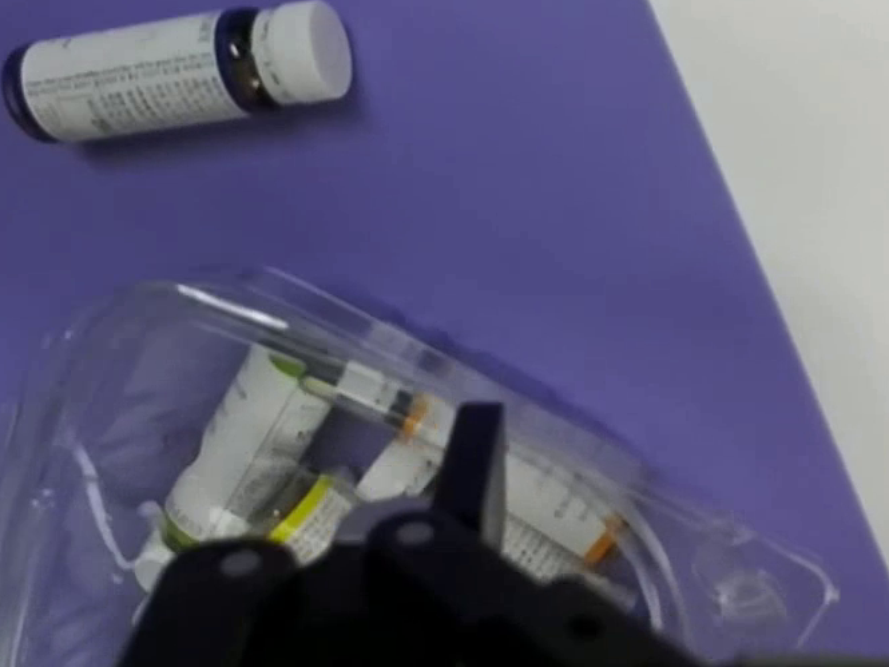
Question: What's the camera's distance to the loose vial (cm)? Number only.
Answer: 22.1

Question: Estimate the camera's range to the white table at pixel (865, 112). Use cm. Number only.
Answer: 21.7

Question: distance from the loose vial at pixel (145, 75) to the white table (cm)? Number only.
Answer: 16.1

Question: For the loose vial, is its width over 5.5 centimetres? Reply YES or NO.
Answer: NO

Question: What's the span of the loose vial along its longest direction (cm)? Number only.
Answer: 8.2

